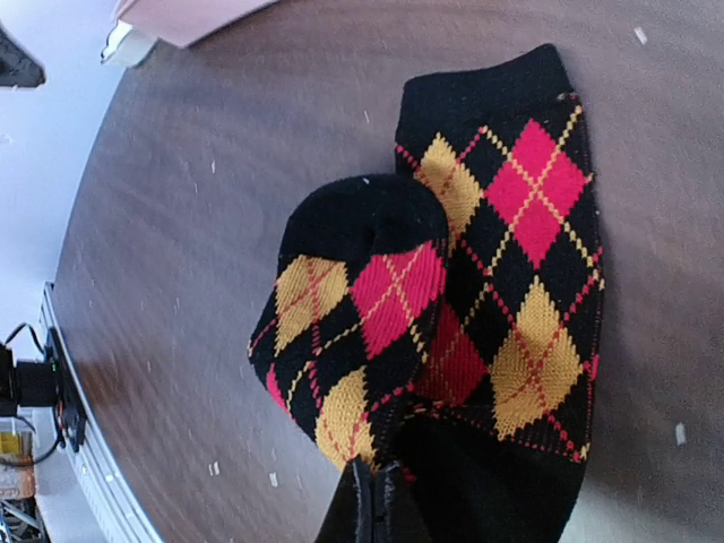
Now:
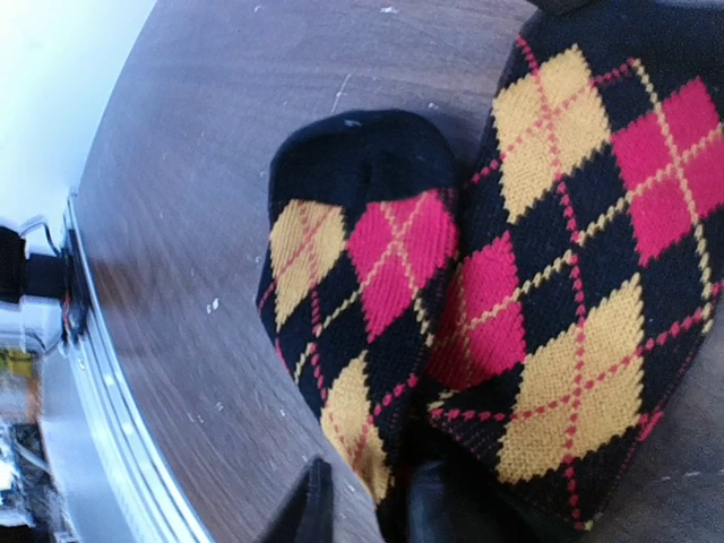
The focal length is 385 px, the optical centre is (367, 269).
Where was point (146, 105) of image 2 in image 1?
[115, 232]
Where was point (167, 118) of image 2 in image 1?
[140, 262]
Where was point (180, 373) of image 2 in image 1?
[191, 508]
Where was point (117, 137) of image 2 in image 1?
[89, 251]
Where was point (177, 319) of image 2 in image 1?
[181, 465]
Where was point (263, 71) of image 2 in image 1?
[227, 257]
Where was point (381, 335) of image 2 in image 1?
moved
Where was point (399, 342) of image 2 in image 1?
moved
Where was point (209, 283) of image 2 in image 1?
[208, 448]
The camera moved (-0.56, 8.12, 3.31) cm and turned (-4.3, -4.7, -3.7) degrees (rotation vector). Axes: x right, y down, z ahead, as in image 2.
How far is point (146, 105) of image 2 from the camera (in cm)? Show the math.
In image 1: (115, 232)
Lens distortion: too large to triangulate
Depth by eye ≈ 30.6 cm
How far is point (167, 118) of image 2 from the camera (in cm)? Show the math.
In image 1: (140, 262)
Lens distortion: too large to triangulate
Depth by eye ≈ 26.1 cm
